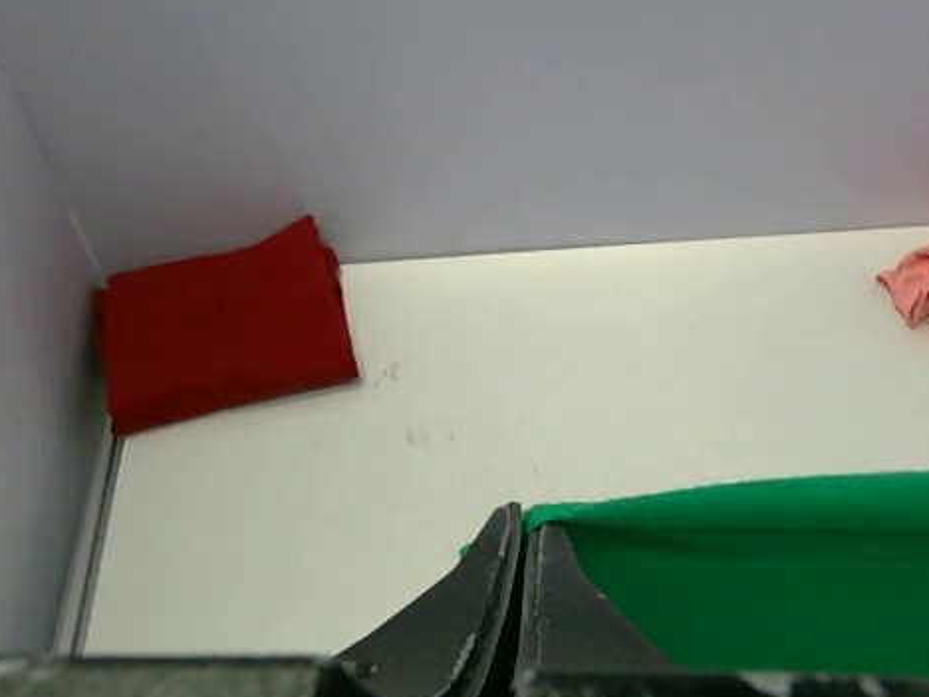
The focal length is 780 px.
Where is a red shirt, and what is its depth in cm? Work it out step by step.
Pixel: (225, 326)
Endpoints: (99, 353), (342, 295)
Apparent size = sqrt((342 - 99)^2 + (353 - 295)^2) = 250 px
Actual size ≈ 23.4 cm
Depth = focal length * actual size / apparent size = 780 * 23.4 / 250 = 73.0 cm
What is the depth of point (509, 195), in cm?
85.6
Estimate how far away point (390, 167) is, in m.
0.802
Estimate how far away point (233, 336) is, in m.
0.754
